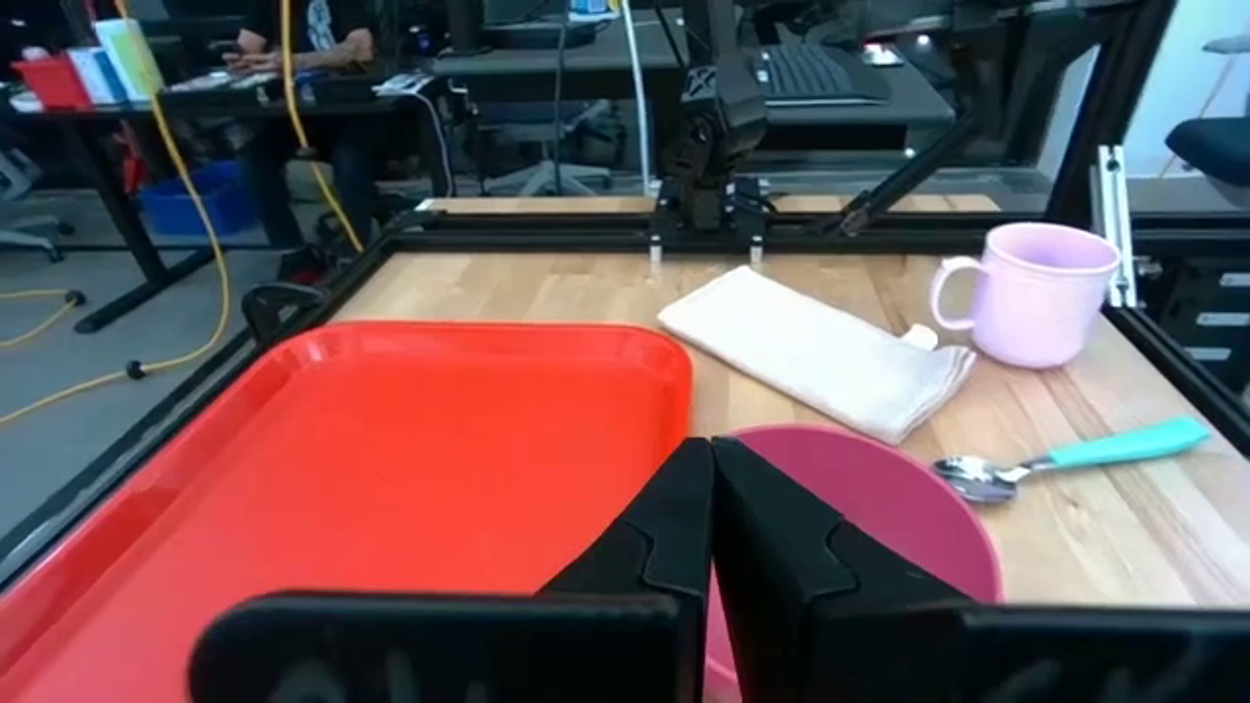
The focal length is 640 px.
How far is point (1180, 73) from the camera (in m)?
2.25
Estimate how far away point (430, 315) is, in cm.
60.4
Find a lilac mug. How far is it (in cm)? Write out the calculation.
Position in the image: (1036, 334)
Endpoints: (950, 258), (1097, 317)
Size in the image = √((1097 - 950)² + (317 - 258)²) = 158 px
Real size ≈ 11.2 cm
Distance from the camera = focal length × real size / size in the image = 640 × 11.2 / 158 = 45.4 cm
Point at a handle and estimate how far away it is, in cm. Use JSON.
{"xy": [1161, 440], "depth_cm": 40.4}
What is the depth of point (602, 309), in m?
0.60
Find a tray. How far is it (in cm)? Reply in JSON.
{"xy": [418, 457], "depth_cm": 44.0}
